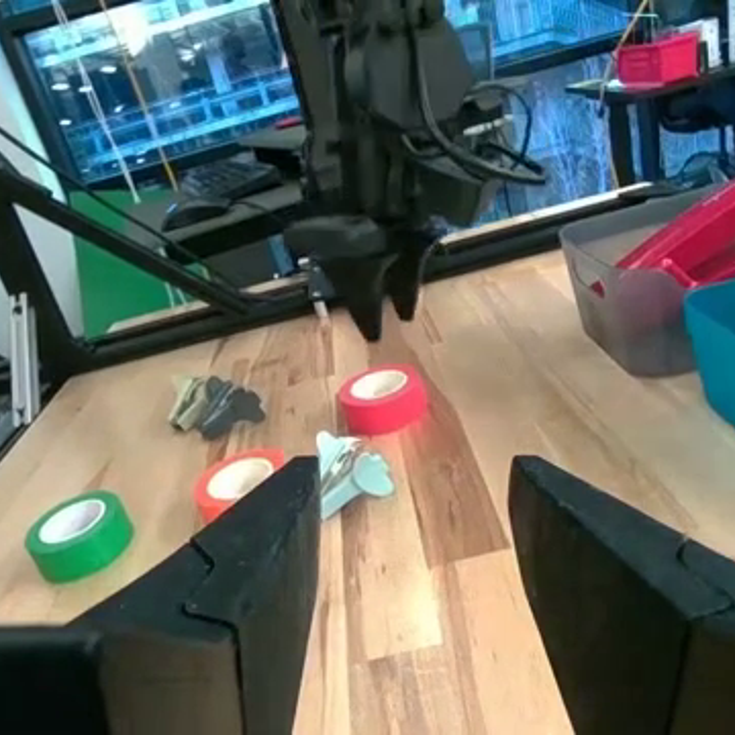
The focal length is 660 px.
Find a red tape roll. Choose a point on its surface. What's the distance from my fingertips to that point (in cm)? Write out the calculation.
Where the fingertips would meet: pixel (425, 480), depth ≈ 10.9 cm
Red tape roll: pixel (382, 395), depth ≈ 48.6 cm
Ahead = object depth - fingertip depth = 48.6 - 10.9 = 37.7 cm
Right of the fingertips ≈ 0.5 cm
Down from the fingertips ≈ 0.1 cm
Straight-line distance = sqrt(ahead^2 + right^2 + down^2) = sqrt(37.7^2 + 0.5^2 + 0.1^2) = 37.7 cm
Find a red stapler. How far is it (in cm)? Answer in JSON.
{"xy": [731, 235], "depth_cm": 47.5}
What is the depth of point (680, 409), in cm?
40.9
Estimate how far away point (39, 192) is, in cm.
69.7
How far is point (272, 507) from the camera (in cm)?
8.4
